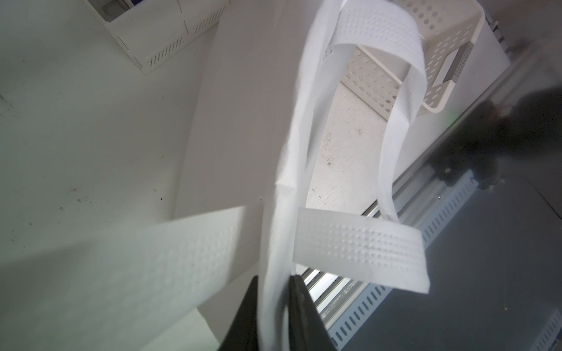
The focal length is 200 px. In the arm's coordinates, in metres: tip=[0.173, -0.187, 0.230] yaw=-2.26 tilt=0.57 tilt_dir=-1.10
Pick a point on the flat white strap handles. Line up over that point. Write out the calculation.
Flat white strap handles: pixel (359, 252)
Where the gripper would land: (277, 284)
Error right in the picture ≈ 0.026 m
Error up in the picture ≈ 0.020 m
Picture right, in the arm's axes = (cos(yaw), sin(yaw)) = (cos(-2.26), sin(-2.26)) = (-0.636, -0.772)
Picture up, in the arm's axes = (-sin(yaw), cos(yaw)) = (0.772, -0.636)
Move = error right · picture right + error up · picture up = 0.026 · (-0.636, -0.772) + 0.020 · (0.772, -0.636) = (-0.001, -0.033) m
Goal = tip + move = (0.173, -0.187) + (-0.001, -0.033) = (0.172, -0.220) m
Length of the move = √((-0.001)² + (-0.033)²) = 0.033 m
Lined up before the move (within 0.02 m)? 0.033 ≥ 0.02, so no
